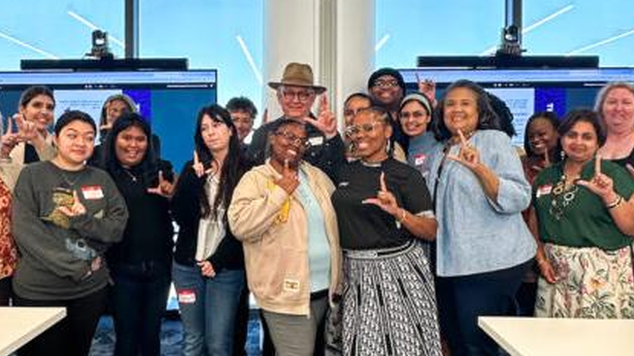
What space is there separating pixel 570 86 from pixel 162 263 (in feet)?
10.4

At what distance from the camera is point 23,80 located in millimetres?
4082

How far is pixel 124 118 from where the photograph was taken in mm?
2555

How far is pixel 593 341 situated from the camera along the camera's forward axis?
1.78m

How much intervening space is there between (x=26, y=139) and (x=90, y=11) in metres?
2.23

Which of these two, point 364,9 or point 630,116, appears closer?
point 630,116

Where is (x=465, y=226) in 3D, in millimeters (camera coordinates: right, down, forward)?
(621, 204, 2278)

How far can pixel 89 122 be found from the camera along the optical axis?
2315 millimetres

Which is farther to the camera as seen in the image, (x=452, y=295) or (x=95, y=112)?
(x=95, y=112)

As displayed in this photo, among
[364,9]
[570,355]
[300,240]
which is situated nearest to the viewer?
[570,355]

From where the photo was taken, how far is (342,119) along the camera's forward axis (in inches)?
126

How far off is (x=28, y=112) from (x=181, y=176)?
113 cm

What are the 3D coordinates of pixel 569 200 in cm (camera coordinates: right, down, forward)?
(107, 10, 231)

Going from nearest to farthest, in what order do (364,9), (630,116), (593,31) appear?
(630,116), (364,9), (593,31)

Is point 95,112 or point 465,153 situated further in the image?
point 95,112

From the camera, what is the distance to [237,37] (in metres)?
4.61

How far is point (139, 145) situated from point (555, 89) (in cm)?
304

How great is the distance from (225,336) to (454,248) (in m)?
1.15

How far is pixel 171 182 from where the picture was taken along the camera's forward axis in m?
2.69

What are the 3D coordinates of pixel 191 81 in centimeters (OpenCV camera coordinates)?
(-96, -74, 409)

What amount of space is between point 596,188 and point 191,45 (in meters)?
3.51

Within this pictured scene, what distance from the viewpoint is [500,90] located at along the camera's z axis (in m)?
4.02

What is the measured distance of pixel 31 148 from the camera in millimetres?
3010
